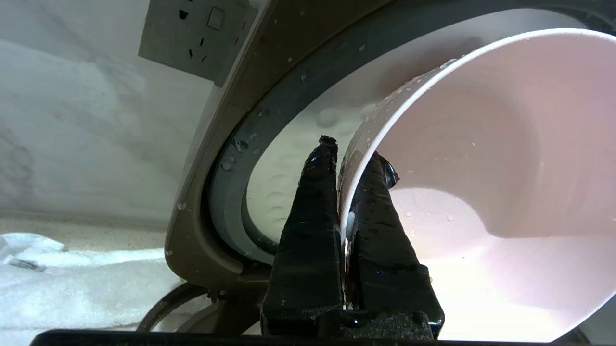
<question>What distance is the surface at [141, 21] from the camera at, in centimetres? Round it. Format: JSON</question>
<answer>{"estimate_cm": 28}</answer>
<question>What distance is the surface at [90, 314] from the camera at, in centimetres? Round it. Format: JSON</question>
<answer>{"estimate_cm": 32}</answer>
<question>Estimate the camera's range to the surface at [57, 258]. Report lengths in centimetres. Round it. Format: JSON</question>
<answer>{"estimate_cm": 34}</answer>
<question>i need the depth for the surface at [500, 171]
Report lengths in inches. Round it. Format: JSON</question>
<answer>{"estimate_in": 8}</answer>
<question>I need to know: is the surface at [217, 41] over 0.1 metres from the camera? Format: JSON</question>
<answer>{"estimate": true}</answer>
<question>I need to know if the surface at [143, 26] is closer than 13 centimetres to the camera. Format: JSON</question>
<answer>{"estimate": false}</answer>
